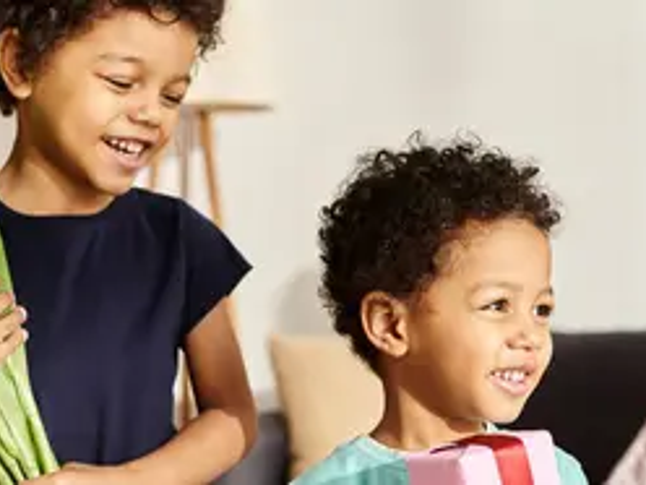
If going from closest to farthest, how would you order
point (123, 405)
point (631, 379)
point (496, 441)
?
1. point (496, 441)
2. point (123, 405)
3. point (631, 379)

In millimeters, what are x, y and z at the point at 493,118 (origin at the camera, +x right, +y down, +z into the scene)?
(335, -243, 3381)

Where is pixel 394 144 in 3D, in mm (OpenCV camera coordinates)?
(142, -193, 3410)

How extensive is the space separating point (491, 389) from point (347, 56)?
226cm

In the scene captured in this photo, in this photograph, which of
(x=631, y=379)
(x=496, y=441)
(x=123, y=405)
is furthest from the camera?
(x=631, y=379)

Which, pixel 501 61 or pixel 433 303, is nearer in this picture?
pixel 433 303

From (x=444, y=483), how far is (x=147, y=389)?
12.7 inches

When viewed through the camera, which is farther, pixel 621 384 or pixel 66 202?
pixel 621 384

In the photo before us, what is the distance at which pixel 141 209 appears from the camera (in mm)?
1383

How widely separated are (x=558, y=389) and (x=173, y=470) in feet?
5.80

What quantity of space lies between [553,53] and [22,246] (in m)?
2.19

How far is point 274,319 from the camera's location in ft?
11.4

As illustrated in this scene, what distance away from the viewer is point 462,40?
337 cm

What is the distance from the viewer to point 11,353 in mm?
1212

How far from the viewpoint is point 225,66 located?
117 inches

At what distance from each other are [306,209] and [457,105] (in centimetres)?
37

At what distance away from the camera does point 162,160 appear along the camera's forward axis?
130 inches

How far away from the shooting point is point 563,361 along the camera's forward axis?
118 inches

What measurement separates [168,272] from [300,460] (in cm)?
157

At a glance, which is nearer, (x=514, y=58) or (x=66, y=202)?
(x=66, y=202)

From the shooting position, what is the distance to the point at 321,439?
2.90 m

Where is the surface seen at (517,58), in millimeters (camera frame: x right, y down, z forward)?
(380, -360, 3369)

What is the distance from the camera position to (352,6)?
11.2 feet
